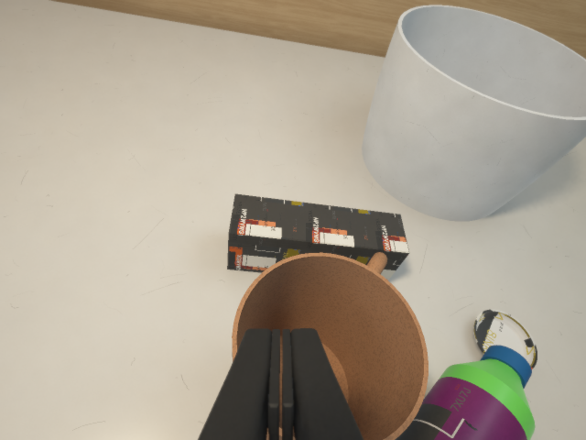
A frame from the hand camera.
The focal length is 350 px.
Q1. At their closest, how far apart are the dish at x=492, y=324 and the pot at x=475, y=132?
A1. 104 millimeters

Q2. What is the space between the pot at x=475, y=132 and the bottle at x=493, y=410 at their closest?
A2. 143 millimeters

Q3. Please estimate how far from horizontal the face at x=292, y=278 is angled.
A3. 86°

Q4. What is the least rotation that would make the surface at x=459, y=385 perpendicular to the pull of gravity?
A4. 51°

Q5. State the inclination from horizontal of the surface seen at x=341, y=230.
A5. 0°

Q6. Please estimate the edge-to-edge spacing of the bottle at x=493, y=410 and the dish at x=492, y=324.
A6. 7 millimeters

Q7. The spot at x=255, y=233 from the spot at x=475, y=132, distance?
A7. 197 millimeters

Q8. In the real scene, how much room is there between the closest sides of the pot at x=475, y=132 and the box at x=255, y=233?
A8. 67 millimeters

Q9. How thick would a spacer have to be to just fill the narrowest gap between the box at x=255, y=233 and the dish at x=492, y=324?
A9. 78 millimeters

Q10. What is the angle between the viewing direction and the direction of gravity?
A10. 40°

